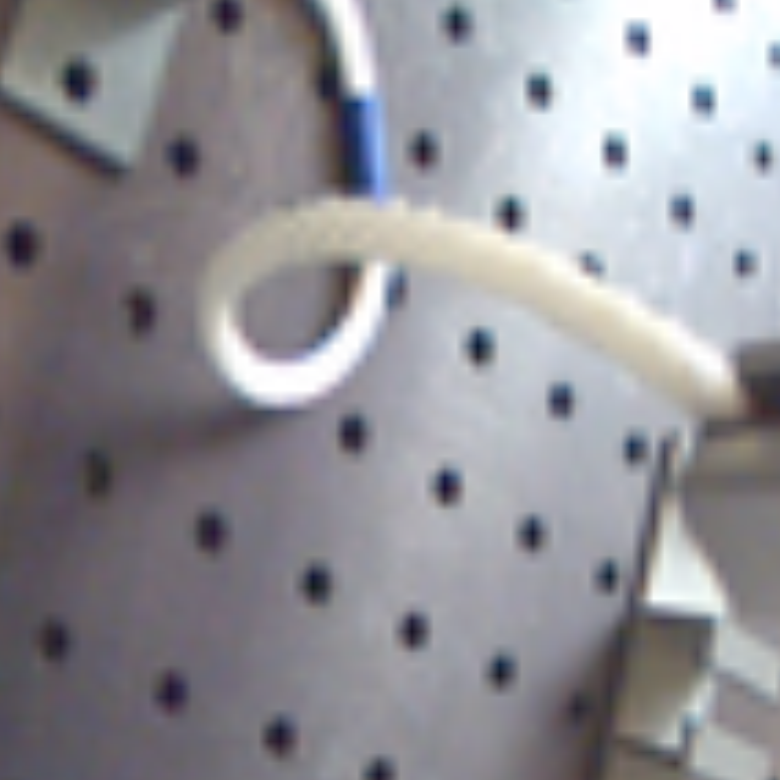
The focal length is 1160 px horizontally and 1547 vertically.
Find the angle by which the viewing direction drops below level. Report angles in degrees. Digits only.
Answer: 59
